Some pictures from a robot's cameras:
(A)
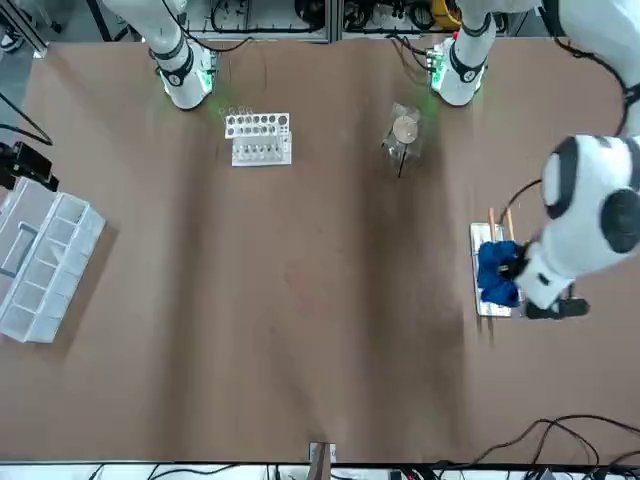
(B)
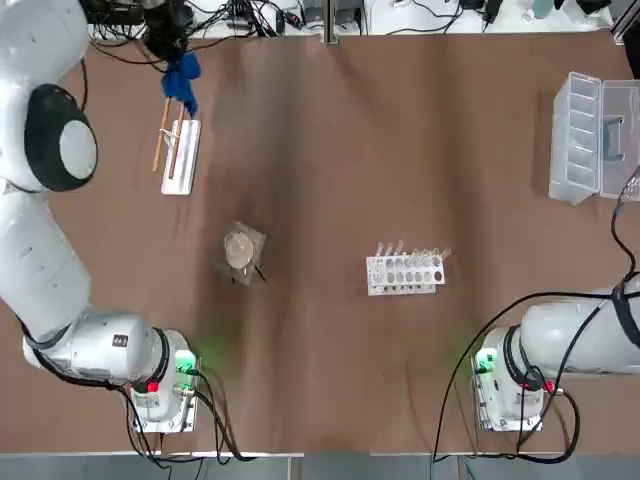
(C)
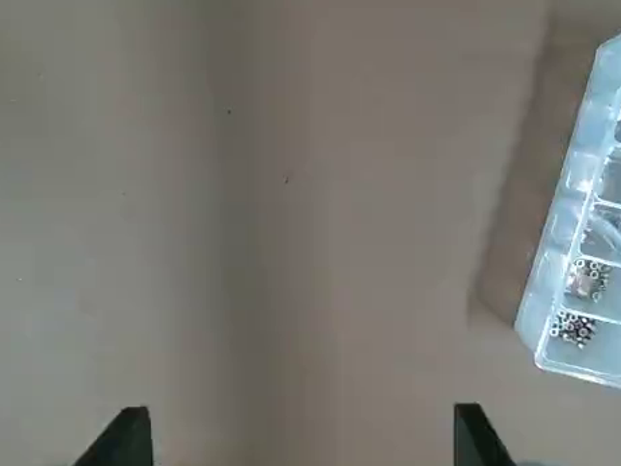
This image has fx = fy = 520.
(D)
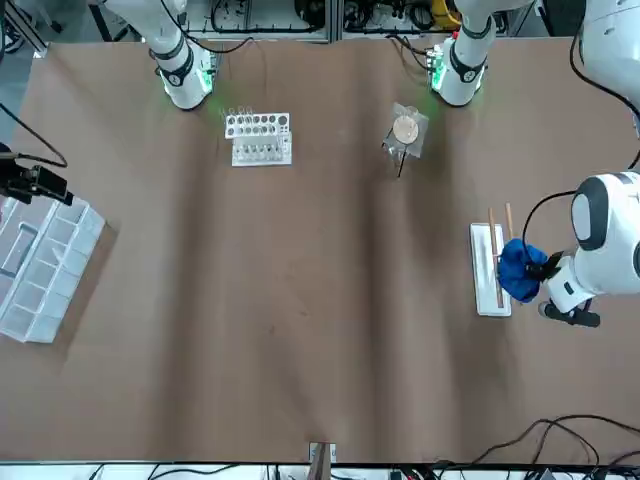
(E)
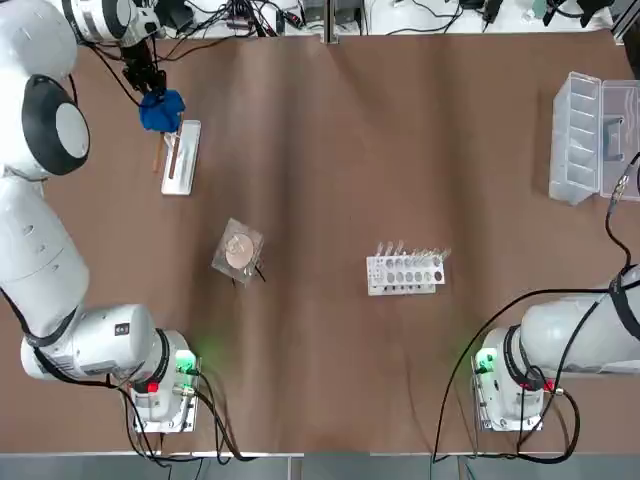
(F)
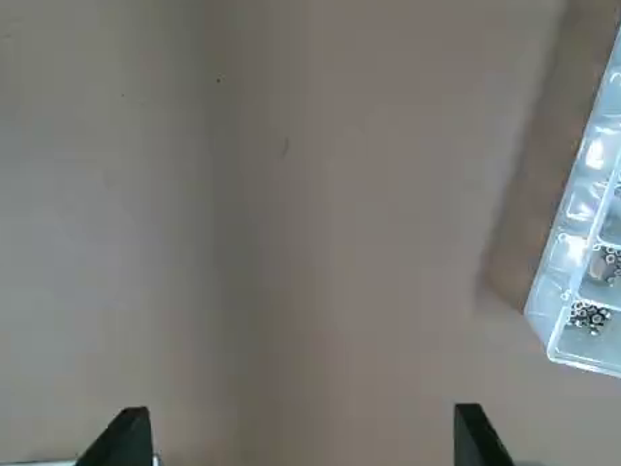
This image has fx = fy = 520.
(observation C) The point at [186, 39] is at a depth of 58.3 cm.
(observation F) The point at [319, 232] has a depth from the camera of 57.1 cm.
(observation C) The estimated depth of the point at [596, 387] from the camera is 61.5 cm.
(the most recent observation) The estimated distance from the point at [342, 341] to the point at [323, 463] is 16.4 cm.
